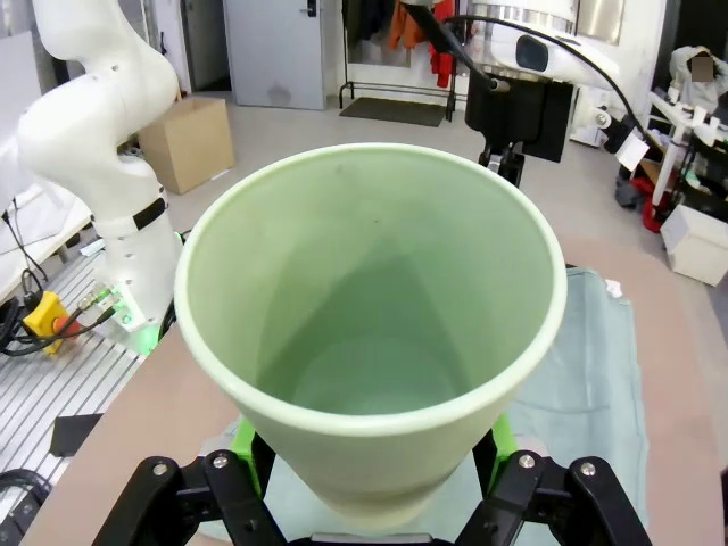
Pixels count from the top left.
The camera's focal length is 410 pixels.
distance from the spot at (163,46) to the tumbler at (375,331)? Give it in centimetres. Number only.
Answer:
516.4
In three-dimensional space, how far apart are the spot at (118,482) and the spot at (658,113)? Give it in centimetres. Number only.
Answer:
335.0
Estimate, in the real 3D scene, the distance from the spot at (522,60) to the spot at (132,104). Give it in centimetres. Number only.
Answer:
44.8
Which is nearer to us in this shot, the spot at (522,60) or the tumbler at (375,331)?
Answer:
tumbler at (375,331)
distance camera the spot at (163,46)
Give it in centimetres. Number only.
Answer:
380.1
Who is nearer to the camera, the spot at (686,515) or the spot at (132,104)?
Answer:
spot at (686,515)
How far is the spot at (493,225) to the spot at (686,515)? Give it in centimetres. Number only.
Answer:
35.8
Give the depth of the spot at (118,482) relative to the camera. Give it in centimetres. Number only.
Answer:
27.8
